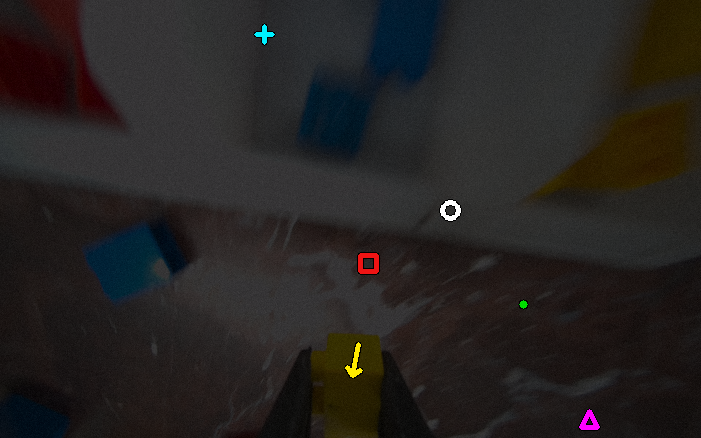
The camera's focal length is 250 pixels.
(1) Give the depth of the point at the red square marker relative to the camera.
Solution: 16.1 centimeters
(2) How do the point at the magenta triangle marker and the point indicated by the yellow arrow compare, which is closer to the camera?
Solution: the point indicated by the yellow arrow
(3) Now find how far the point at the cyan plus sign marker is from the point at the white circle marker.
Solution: 12.6 centimeters
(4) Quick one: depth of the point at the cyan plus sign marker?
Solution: 13.0 centimeters
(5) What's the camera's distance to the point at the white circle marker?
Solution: 10.8 centimeters
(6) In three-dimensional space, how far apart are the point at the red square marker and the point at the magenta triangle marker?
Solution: 21.6 centimeters
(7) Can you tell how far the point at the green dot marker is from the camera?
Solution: 17.2 centimeters
